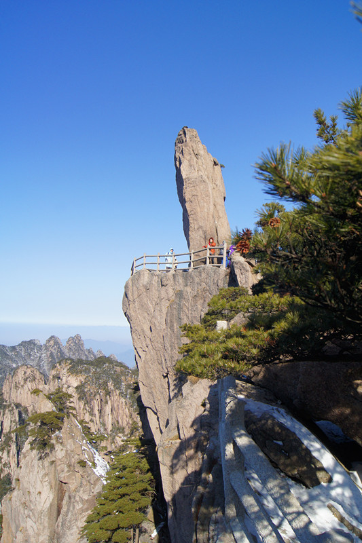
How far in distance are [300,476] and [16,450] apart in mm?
66481

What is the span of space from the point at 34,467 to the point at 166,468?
2232cm

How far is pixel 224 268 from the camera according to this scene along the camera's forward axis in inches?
770

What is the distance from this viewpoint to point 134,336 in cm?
2384

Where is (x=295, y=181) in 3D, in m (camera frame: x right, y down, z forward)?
(1.20, -0.95, 3.34)

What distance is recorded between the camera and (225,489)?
18.2ft

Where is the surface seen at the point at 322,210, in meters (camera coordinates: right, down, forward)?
(1.53, -0.66, 3.43)

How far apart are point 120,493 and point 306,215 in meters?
21.7

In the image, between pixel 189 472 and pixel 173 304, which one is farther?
pixel 173 304

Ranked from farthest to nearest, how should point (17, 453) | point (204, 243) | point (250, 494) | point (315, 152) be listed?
point (17, 453) → point (204, 243) → point (250, 494) → point (315, 152)

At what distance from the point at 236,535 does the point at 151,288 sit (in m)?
18.1

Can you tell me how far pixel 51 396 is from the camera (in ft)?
122

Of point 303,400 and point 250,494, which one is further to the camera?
point 303,400

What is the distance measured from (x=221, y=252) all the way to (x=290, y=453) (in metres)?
17.4

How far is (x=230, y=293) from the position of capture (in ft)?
50.2

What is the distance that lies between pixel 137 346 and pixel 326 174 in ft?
73.1

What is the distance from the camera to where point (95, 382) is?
66.1m

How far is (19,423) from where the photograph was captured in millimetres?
64562

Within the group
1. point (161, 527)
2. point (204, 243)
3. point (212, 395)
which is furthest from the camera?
point (204, 243)

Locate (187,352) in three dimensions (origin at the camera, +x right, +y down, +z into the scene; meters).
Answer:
(0.26, 3.48, 13.58)

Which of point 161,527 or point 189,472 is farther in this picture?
point 161,527

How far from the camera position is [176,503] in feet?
37.8

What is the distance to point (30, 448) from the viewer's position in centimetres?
2839
